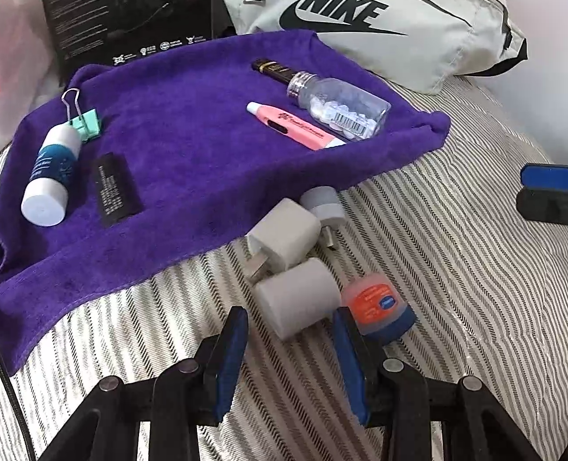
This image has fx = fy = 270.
(1) Could you figure out which of the point at [512, 251] and the orange jar at [376, 308] is farther away?
Solution: the point at [512, 251]
(2) Could you figure out which of the point at [253, 355] and the point at [207, 86] is farther away?
Solution: the point at [207, 86]
(3) Could you figure out which of the point at [324, 246] and the point at [288, 351] is farther away?
Solution: the point at [324, 246]
